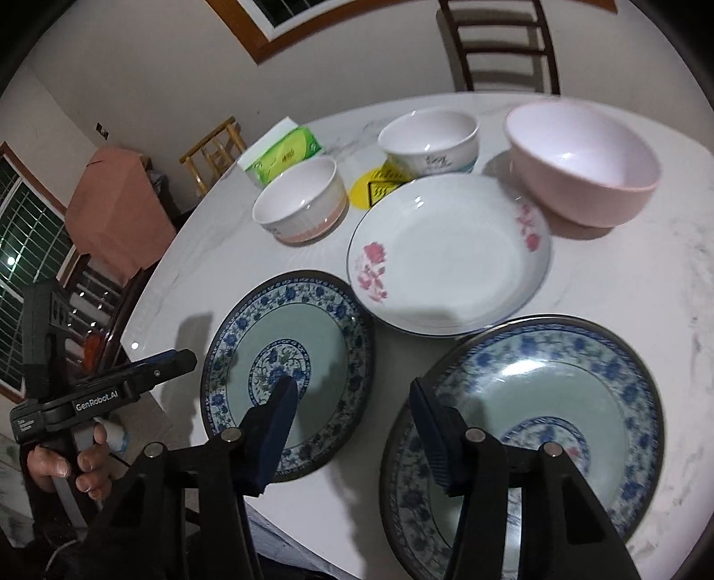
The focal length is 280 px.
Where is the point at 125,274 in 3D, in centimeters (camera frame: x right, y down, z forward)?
(-193.5, -29.2, 172.7)

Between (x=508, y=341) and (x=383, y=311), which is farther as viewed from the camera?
(x=383, y=311)

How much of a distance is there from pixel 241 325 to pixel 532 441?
289 millimetres

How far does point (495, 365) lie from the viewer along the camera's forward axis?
0.160 m

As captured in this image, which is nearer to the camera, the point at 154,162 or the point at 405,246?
the point at 405,246

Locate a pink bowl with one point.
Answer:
(580, 164)

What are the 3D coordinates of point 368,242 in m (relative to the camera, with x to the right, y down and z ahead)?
(0.015, -0.062, 0.251)

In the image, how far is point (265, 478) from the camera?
0.213 feet

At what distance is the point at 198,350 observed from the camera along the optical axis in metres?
0.324

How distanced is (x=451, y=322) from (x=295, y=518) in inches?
7.92

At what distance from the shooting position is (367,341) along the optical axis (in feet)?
0.657

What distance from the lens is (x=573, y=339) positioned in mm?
136

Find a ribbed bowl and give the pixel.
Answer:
[299, 200]

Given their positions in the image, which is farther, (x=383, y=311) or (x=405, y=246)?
(x=405, y=246)

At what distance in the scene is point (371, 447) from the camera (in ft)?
0.592

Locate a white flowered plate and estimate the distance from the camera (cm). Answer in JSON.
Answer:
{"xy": [446, 254], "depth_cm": 22.7}

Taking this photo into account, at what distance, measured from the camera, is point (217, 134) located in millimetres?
1188

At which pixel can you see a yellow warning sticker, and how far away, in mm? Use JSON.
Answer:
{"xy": [379, 188], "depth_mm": 320}

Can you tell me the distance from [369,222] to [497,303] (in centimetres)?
13.9

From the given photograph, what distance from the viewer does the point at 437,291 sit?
8.45 inches

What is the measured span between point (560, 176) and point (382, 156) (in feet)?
0.931
